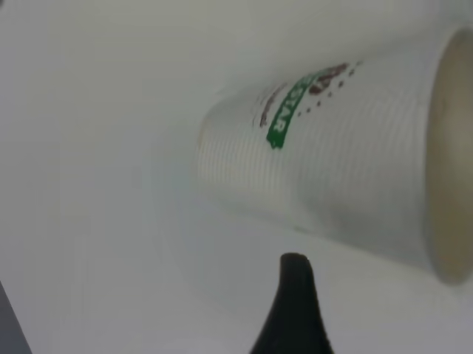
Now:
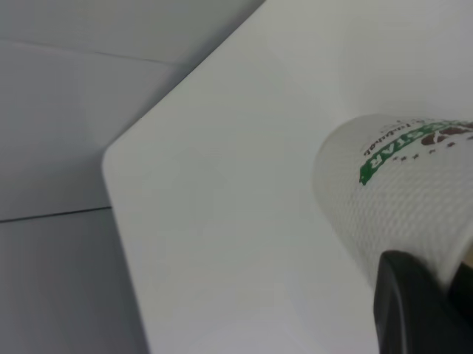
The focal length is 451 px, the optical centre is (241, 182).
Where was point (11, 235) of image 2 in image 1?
out of view
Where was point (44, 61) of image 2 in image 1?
out of view
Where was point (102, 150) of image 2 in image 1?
out of view
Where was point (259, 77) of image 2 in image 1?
[63, 20]
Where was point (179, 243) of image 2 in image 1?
[24, 221]
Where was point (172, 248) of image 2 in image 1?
[19, 227]
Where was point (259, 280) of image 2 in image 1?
[101, 252]
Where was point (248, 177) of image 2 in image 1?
[74, 138]
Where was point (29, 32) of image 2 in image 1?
out of view
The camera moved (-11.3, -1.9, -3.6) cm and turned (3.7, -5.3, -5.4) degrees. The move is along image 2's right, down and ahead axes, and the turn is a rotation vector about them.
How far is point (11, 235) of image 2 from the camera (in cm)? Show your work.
In image 1: out of view, so can't triangulate
Depth ≈ 64.9 cm
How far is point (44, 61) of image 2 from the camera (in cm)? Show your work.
In image 1: out of view, so can't triangulate
Depth ≈ 42.6 cm
